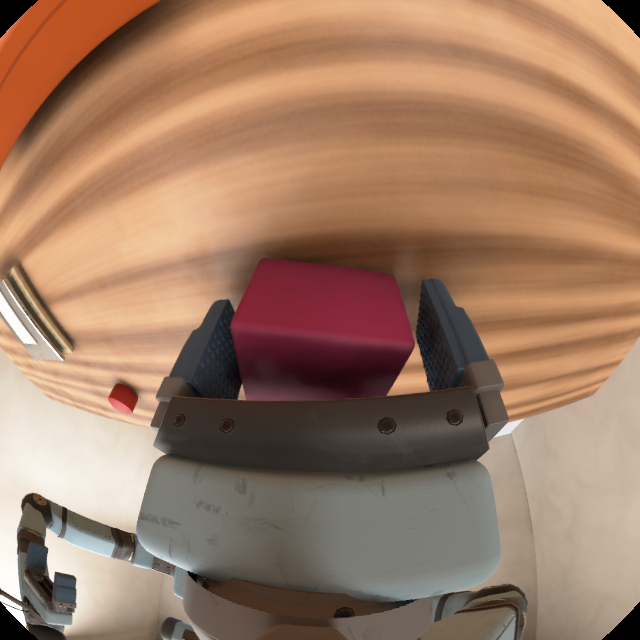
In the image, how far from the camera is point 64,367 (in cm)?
24.5

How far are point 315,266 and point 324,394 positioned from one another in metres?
0.060

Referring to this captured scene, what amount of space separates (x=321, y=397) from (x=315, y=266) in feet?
0.204

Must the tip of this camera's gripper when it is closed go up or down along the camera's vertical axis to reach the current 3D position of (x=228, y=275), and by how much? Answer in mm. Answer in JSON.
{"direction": "up", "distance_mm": 23}

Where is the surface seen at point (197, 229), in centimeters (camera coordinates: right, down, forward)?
(-6.2, -4.6, 11.4)

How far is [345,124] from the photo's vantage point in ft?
0.264

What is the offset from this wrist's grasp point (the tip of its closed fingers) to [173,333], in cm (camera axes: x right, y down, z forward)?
(-11.2, 1.1, 3.7)

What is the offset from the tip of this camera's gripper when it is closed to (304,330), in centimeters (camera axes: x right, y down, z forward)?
(-0.9, 0.5, -4.2)

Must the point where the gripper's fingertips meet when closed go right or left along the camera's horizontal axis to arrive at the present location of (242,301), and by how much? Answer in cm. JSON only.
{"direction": "left", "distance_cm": 3.4}

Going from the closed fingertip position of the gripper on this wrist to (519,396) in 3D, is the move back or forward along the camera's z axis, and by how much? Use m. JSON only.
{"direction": "forward", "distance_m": 0.082}

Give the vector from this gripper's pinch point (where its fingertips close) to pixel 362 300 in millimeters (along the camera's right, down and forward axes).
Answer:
(14, -7, -25)

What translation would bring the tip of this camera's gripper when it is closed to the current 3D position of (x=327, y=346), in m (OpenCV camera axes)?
(-0.001, 0.011, -0.039)

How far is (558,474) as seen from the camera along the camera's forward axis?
4.230ft

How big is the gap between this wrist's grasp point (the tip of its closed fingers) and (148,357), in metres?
0.173

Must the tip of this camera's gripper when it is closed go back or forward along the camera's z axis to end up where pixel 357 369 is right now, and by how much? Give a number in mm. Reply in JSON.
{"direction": "back", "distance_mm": 30}

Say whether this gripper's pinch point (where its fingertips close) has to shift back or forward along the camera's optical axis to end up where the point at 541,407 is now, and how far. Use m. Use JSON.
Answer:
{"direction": "forward", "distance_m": 0.107}

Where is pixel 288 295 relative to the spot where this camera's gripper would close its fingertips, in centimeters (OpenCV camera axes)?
(-1.6, -0.9, -2.9)

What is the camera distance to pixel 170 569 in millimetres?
403

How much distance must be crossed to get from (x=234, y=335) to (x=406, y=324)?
0.218 feet

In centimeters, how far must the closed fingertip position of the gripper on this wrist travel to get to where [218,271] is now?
6.4
